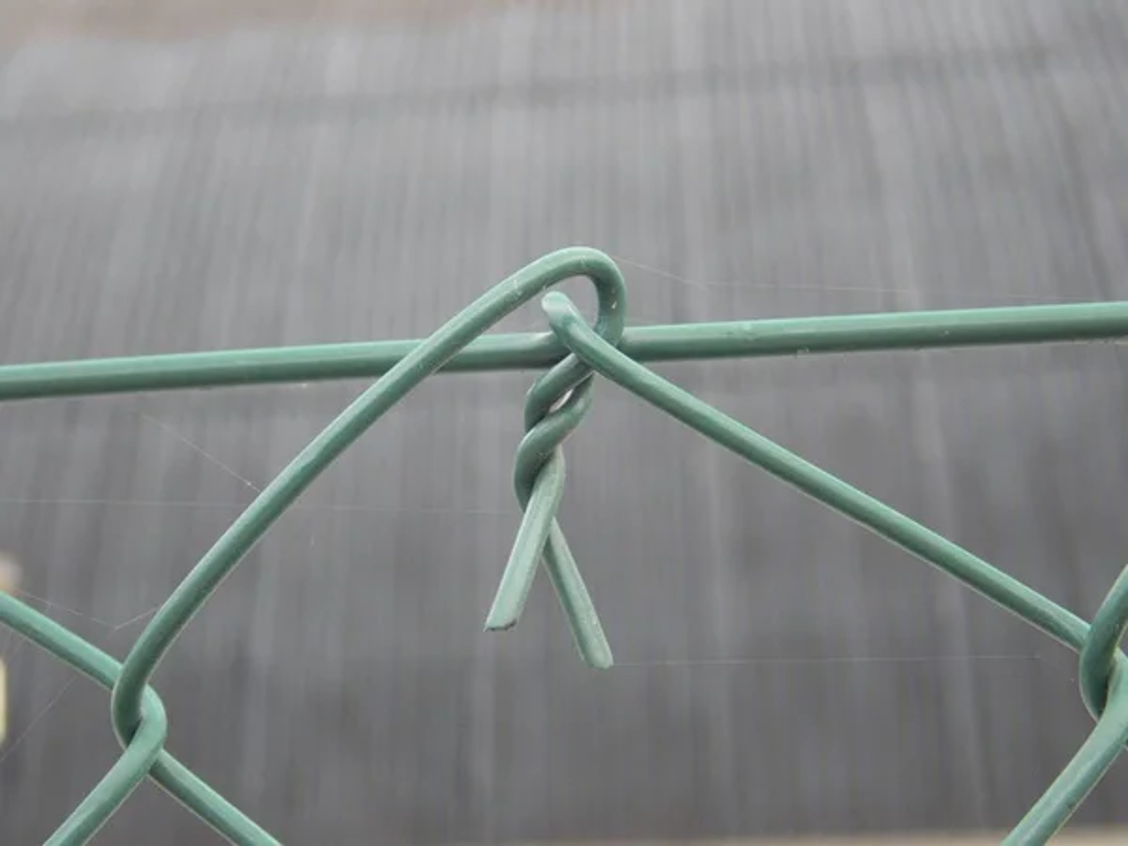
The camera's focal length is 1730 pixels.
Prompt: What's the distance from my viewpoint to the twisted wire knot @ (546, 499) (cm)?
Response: About 14.1 centimetres from the camera.

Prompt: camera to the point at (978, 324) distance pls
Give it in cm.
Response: 14.8 centimetres or so.

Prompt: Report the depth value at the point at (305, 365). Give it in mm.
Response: Estimated at 152 millimetres.

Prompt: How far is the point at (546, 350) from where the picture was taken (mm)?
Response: Looks like 148 millimetres.

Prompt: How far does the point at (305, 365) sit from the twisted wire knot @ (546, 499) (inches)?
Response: That's roughly 1.0 inches.

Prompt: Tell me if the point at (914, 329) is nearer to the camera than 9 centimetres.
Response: Nope

